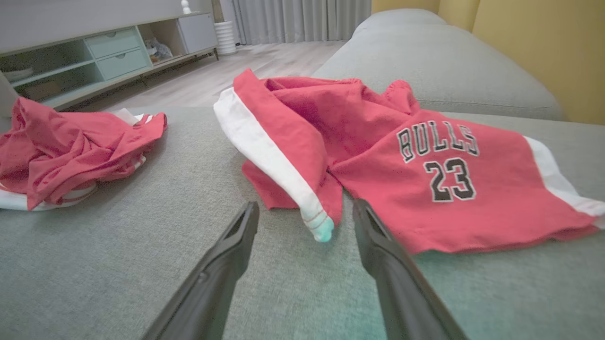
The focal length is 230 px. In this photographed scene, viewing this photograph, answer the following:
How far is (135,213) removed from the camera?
19.6 cm

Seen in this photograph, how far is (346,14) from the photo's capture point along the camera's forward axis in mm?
2903

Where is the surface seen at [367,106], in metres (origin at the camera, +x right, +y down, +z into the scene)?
(0.052, -0.067, 0.189)

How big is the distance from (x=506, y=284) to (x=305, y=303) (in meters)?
0.110

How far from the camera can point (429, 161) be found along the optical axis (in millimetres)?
170

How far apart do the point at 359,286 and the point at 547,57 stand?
2.510ft

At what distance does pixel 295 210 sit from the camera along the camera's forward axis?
0.177 meters

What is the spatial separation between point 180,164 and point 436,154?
0.241m

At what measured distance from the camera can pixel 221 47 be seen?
282.1cm

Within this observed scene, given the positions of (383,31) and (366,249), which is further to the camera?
(383,31)

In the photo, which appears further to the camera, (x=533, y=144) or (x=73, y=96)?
(x=73, y=96)

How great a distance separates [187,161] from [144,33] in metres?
2.683

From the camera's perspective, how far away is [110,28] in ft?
5.263

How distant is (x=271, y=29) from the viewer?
3241 millimetres

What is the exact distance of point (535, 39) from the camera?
57.4cm

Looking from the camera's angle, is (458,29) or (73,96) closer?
(458,29)

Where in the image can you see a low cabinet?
(94,52)

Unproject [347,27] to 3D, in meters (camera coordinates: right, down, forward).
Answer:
(0.570, -2.100, 2.989)
